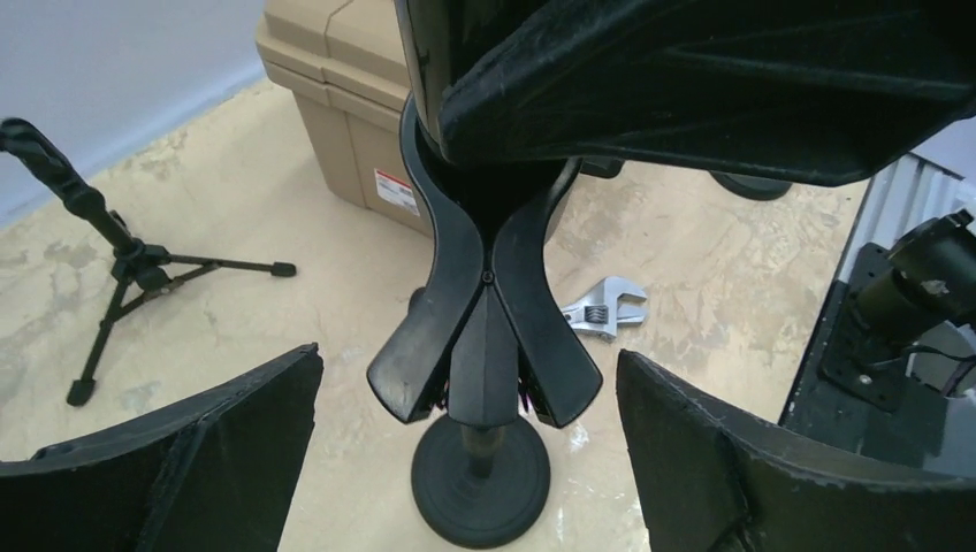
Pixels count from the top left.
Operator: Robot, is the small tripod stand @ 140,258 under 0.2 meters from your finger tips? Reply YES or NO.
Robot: NO
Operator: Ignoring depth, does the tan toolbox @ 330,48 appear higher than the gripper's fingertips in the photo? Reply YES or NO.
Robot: YES
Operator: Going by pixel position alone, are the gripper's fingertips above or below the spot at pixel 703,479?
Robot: above
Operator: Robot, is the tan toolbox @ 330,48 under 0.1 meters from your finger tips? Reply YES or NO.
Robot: NO
